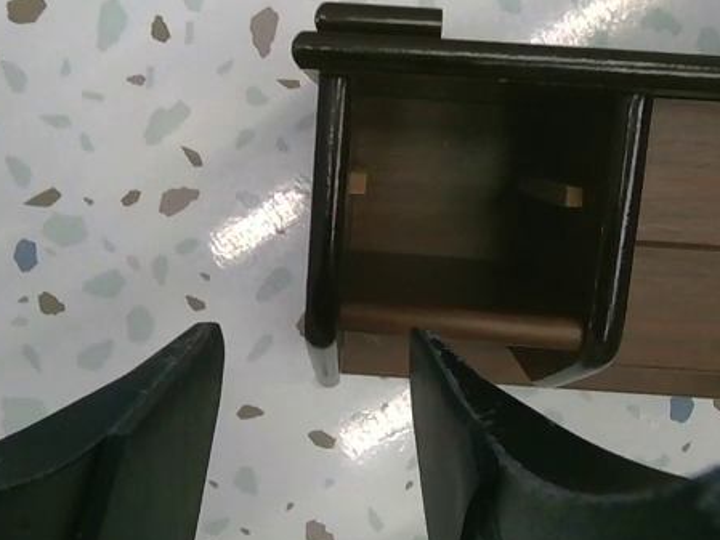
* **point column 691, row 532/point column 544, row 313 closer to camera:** point column 691, row 532
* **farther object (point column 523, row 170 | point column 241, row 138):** point column 241, row 138
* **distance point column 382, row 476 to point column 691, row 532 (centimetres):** 29
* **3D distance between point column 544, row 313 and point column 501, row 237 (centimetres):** 8
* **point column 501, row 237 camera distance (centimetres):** 25
